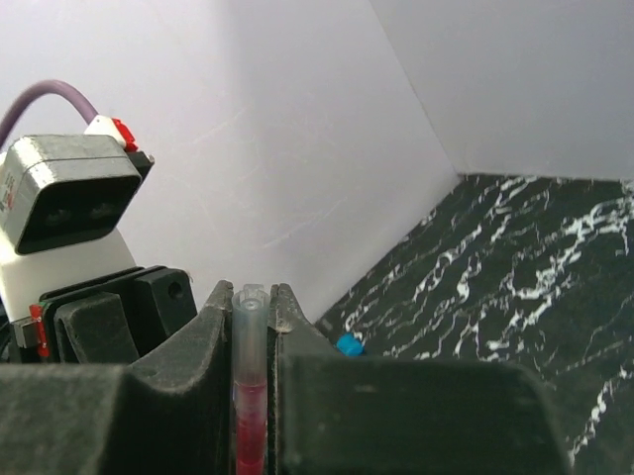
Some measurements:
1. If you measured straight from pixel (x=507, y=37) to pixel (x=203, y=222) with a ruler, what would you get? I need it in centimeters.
46.8 centimeters
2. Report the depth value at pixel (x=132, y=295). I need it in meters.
0.175 meters
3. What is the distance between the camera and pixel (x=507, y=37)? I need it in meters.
0.565 meters
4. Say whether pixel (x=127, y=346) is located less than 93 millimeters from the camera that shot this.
no
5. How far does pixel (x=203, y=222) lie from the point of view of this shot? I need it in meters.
0.610 meters
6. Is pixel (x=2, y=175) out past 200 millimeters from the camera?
no
